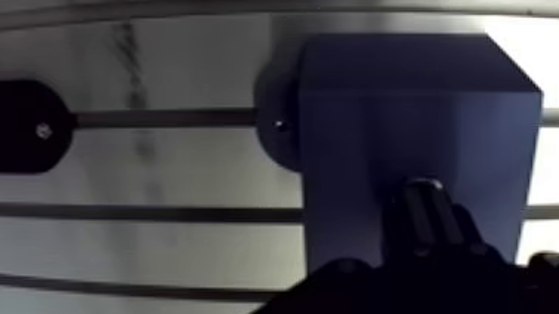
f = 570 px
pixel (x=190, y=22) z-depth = 22.9 centimeters.
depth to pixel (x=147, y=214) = 27.9 centimeters.
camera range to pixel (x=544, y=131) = 23.5 centimeters.
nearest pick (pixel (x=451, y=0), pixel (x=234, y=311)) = Pixel (x=451, y=0).
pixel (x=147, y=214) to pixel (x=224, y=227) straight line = 4.0 centimeters.
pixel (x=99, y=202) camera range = 27.2 centimeters.
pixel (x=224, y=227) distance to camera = 27.3 centimeters.
